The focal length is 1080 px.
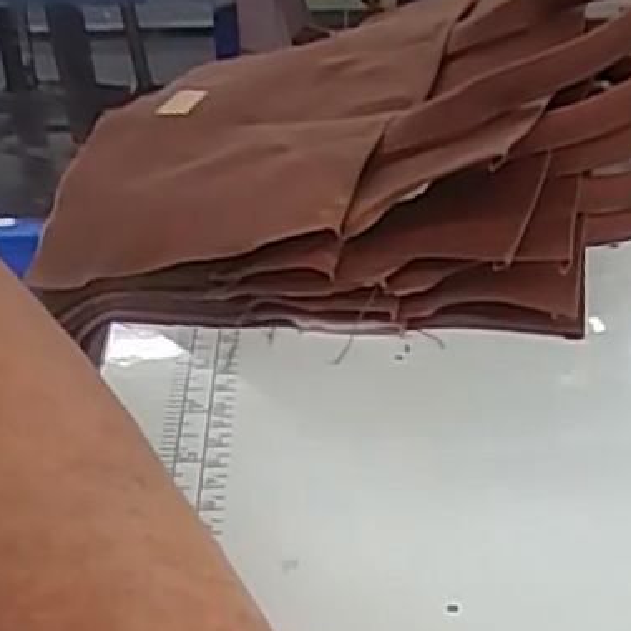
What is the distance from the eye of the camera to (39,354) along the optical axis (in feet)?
0.916

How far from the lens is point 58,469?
0.241 metres

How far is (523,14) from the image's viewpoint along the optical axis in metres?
0.479

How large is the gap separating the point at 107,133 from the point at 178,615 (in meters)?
0.333

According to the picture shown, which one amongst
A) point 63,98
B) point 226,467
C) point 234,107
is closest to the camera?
point 226,467

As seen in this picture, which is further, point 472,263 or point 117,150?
point 117,150

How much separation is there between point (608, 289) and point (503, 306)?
76mm

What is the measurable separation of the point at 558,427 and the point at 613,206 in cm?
13.9

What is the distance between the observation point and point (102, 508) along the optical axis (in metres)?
0.238

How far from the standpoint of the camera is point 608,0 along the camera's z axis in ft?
1.591

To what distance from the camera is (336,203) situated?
15.50 inches

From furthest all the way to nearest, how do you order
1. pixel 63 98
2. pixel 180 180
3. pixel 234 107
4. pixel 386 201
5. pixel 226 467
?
pixel 63 98, pixel 234 107, pixel 180 180, pixel 386 201, pixel 226 467

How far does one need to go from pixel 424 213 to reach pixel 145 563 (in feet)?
0.626

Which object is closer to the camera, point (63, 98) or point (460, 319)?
point (460, 319)

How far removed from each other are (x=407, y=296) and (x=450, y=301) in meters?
0.016

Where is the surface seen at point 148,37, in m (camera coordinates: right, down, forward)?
(-0.367, -0.614, 2.429)

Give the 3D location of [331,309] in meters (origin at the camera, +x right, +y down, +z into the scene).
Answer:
(0.006, -0.002, 0.399)

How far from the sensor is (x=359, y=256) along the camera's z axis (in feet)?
1.272

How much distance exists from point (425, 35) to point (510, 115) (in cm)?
12.8

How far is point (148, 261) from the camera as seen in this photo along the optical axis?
0.417 m

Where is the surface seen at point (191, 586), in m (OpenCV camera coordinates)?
(-0.026, 0.058, 0.230)

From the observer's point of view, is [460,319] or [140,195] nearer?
[460,319]

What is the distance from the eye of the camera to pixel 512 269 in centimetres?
37.5
